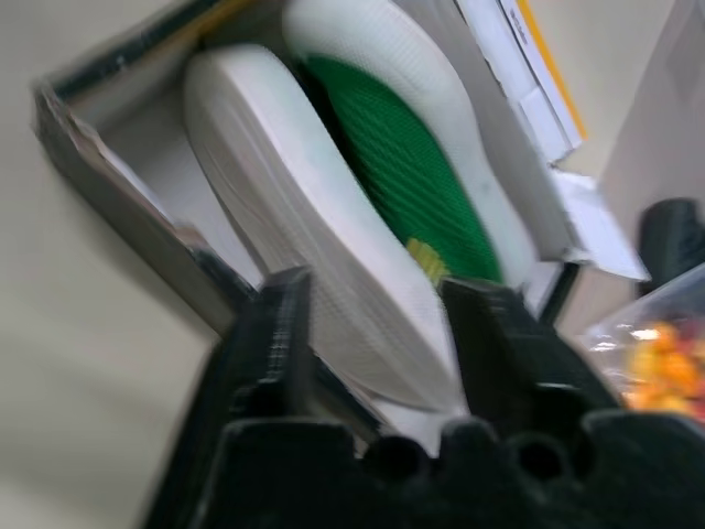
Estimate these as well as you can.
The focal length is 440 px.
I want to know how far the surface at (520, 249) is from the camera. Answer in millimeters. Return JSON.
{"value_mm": 176}
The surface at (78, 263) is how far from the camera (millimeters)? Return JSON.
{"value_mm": 146}
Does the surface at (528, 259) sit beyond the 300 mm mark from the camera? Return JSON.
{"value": false}
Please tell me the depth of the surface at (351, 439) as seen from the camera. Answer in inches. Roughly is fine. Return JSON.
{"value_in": 2}
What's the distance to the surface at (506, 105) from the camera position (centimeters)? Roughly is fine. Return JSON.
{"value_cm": 17}
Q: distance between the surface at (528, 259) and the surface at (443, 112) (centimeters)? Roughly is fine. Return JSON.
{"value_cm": 7}
